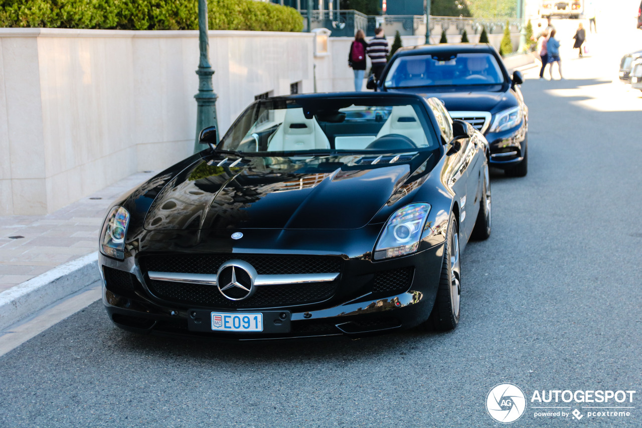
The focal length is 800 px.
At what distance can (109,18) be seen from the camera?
32.5ft

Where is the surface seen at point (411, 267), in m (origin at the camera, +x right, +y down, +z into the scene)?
(0.47, 0.28, 4.14)

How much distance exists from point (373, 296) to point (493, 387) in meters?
0.74

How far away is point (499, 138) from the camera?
9.73 m

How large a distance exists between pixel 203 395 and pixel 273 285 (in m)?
0.63

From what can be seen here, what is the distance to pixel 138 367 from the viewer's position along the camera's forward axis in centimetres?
421

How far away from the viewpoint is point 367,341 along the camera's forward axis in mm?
4516

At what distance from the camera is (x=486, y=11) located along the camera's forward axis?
237 feet

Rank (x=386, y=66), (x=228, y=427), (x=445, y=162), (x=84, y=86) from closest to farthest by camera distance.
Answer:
(x=228, y=427) → (x=445, y=162) → (x=84, y=86) → (x=386, y=66)

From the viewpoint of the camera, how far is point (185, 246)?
13.5 feet

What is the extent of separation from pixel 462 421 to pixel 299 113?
303 centimetres

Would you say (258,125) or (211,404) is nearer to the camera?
(211,404)

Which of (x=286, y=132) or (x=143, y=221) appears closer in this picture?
(x=143, y=221)

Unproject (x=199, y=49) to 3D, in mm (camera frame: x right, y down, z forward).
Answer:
(-1708, -2310, 11180)

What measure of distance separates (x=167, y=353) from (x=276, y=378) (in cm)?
73

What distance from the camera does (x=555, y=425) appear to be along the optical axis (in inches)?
135

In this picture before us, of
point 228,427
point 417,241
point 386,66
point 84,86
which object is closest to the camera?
point 228,427

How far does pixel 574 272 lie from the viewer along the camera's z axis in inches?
230

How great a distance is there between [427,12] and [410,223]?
105 feet

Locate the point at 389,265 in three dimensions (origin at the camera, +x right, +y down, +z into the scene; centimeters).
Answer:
(35, 26, 408)

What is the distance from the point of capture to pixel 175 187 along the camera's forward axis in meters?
4.90

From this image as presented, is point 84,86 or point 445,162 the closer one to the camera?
point 445,162

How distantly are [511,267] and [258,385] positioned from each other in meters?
2.76
